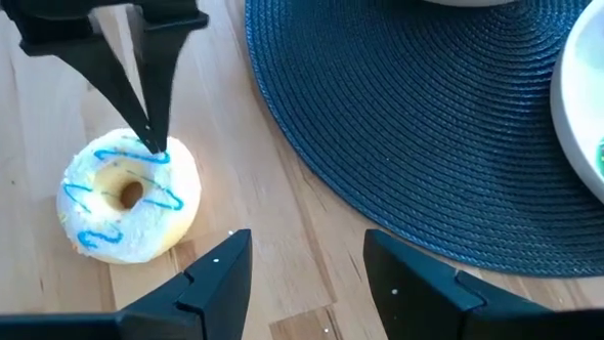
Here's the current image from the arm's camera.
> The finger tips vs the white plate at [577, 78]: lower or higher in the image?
Lower.
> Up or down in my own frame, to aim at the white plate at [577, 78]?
Up.
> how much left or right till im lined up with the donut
Left by 107 mm.
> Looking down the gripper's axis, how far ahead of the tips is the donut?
99 mm.
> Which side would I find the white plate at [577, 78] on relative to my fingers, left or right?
Right.
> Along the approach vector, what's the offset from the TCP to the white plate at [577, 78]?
122 mm.
